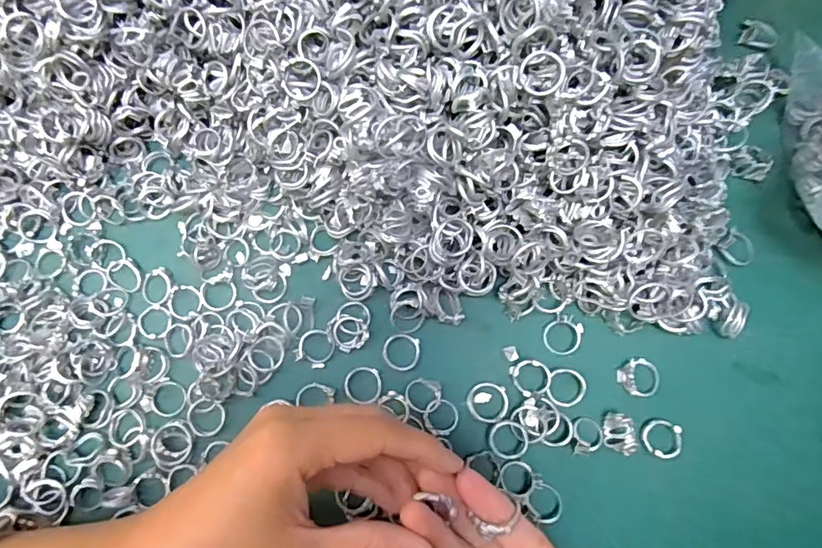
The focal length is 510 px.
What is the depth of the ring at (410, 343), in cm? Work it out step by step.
Edge pixels: (382, 352), (420, 352)
Actual size ~ 2.3 cm
Apparent size = 420 - 382 = 38 px
Distance = focal length * actual size / apparent size = 510 * 2.3 / 38 = 30.9 cm
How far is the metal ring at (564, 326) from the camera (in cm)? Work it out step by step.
Edge pixels: (541, 334), (583, 334)
Actual size ~ 2.5 cm
Apparent size = 583 - 541 = 42 px
Distance = focal length * actual size / apparent size = 510 * 2.5 / 42 = 30.4 cm
